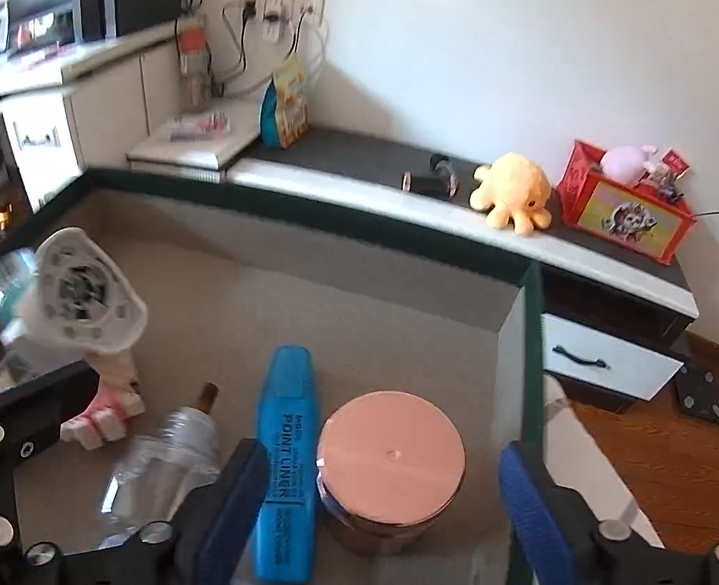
The actual distance between the green-edged box at 530,309 and the blue highlighter marker at 285,462 is close to 12.7 centimetres.
The straight-line distance between point 342,103 and point 385,563 is 120.2 centimetres.
The nearer to the camera, of point 87,127 and the green-edged box at 530,309, is the green-edged box at 530,309.
A string stretched from point 180,222 to point 607,197 would measure 96.5 centimetres.
distance from point 531,261 to point 503,350 is roughly 4.8 centimetres
The depth of point 385,563 is 14.2 centimetres.
From the look of it, point 531,261 is 20.4 centimetres from the camera.
